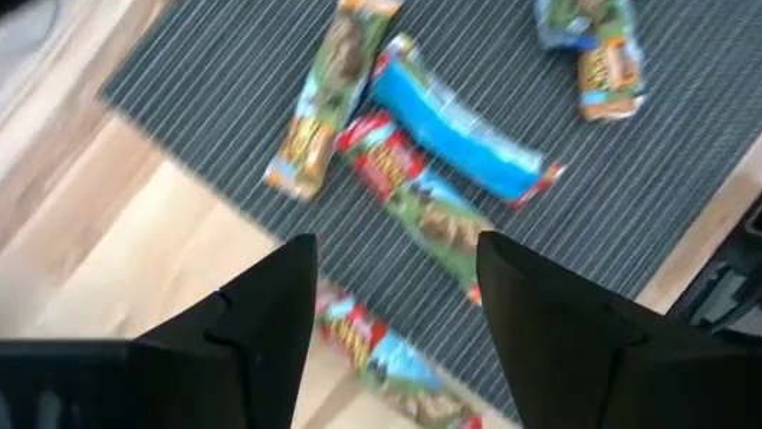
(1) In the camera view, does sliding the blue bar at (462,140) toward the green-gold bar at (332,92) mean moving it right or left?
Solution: left
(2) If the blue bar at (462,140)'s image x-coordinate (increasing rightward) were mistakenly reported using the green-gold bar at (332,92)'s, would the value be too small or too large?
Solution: too small
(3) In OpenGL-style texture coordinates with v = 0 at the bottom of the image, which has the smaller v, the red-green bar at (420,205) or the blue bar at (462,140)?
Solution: the red-green bar
